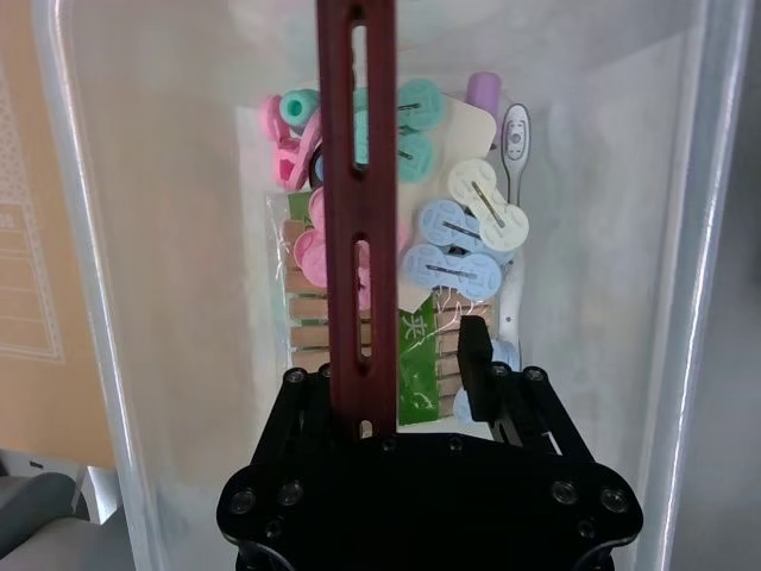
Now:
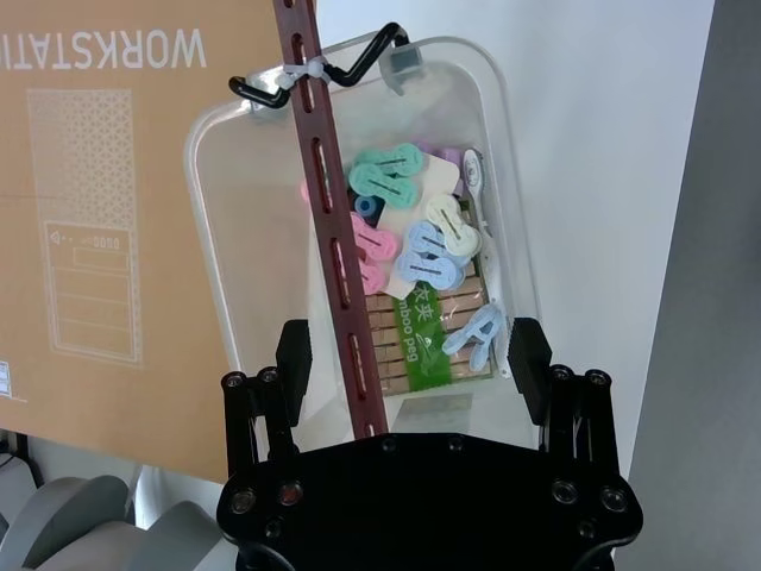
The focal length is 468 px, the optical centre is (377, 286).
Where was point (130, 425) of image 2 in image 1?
[61, 425]
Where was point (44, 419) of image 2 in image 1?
out of view
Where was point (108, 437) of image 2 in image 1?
[39, 438]
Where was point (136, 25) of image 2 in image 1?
out of view
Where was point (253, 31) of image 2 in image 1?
out of view
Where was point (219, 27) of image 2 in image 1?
out of view
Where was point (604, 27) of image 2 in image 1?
out of view
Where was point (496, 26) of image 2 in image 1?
out of view
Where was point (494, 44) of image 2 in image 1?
out of view
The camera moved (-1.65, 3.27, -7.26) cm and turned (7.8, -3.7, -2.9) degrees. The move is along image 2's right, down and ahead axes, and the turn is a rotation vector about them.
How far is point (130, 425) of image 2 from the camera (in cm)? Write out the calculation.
Same point in image 1: (61, 425)
Lens distortion: small
Corrected for the turn = (61, 425) rotated by (-7.8, 3.7, 2.9) degrees = (81, 474)
Disparity in x = 81 - 130 = -49 px
Pixels from centre = 81 - 377 = -296 px
Depth = (focal length * move right - pixels from centre * move ahead) / disparity = (468 * (-1.65) - (-296) * (-7.26)) / (-49) = (-772.2 - 2148.96) / (-49) = -2921.16 / (-49) = 59.6 cm
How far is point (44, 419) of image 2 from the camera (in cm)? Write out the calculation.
Same point in image 1: out of view, so can't triangulate
Estimated depth ≈ 62.8 cm
